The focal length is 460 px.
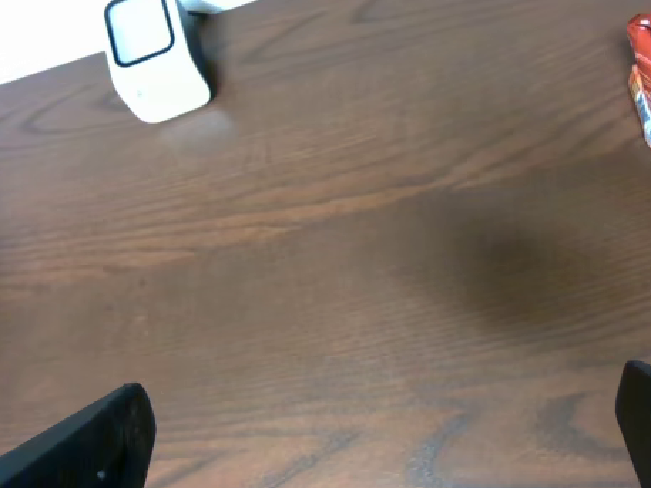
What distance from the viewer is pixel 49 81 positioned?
65.5 centimetres

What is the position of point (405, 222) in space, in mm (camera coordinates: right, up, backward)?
(69, 18, -391)

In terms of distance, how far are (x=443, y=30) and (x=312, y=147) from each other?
0.617 ft

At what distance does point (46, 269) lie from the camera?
19.73 inches

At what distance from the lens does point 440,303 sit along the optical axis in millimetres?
350

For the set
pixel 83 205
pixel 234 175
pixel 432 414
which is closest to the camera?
pixel 432 414

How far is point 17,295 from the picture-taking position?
49.8 centimetres

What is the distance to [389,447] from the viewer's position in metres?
0.319

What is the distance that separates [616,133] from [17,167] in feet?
2.140

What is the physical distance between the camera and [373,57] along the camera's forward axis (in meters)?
0.488

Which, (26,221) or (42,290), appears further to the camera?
(26,221)

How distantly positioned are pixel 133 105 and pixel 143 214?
121mm

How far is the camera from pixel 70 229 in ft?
1.691

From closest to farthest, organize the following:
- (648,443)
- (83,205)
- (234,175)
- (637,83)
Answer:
(648,443), (637,83), (234,175), (83,205)

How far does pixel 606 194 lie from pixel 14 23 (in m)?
0.697

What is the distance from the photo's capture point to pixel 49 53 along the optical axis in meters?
0.646

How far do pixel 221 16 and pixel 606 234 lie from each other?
52.1 cm

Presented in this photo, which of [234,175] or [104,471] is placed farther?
[234,175]

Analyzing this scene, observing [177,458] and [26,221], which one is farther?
[26,221]

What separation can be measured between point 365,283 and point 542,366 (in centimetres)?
14.7

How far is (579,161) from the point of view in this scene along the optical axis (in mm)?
363

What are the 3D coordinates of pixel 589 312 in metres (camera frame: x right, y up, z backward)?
(0.188, -0.049, -0.311)

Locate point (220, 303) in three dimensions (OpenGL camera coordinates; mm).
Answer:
(-91, -52, -415)
